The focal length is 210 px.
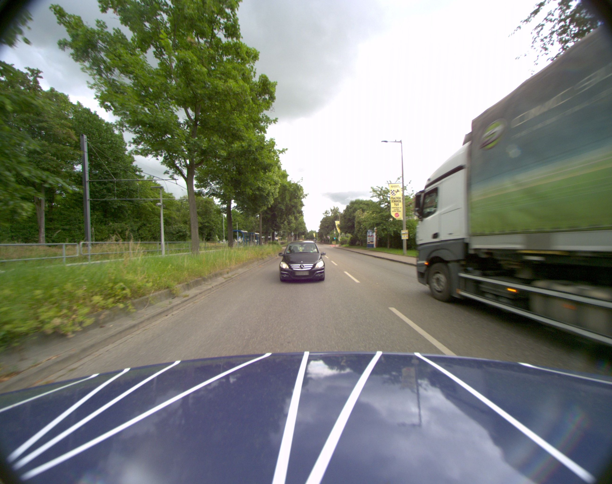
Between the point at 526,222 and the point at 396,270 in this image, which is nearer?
the point at 526,222

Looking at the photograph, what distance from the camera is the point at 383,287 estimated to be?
24.8 feet

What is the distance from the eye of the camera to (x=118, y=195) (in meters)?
23.3

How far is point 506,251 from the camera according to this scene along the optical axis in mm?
3564

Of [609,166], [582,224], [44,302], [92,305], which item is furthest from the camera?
[92,305]

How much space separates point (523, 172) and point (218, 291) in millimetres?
8135

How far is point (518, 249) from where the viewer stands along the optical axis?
3.49m

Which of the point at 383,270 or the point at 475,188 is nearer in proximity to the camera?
the point at 475,188

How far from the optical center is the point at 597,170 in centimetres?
239

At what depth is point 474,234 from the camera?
4.27m

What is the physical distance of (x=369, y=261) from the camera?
683 inches

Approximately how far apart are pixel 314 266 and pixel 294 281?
1088 mm

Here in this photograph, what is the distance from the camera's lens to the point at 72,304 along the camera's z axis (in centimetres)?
339

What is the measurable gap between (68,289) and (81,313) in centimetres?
47

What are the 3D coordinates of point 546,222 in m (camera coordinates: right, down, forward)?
(3.23, -0.30, 2.90)

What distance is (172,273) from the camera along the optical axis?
6580 mm

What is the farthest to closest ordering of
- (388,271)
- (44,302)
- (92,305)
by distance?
(388,271), (92,305), (44,302)

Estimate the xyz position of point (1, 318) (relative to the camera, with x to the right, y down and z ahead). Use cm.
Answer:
(-375, 90, 264)

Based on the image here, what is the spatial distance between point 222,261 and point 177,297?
4.47 meters

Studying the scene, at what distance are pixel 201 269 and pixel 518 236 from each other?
8.51 meters

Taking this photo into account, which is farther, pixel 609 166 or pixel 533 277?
pixel 533 277

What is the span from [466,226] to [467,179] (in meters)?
0.98

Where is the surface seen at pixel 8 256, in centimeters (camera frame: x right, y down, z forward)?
(-1892, 75, 1362)
